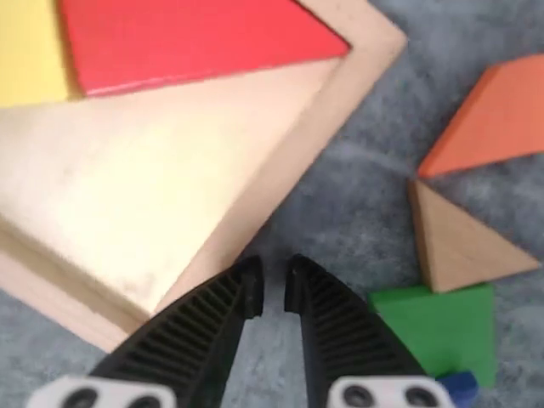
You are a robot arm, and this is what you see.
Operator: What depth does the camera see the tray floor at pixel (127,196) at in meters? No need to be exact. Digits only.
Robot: 0.12
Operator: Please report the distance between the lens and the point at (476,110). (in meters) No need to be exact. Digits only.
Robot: 0.11
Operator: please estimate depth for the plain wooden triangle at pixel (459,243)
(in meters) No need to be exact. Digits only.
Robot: 0.12
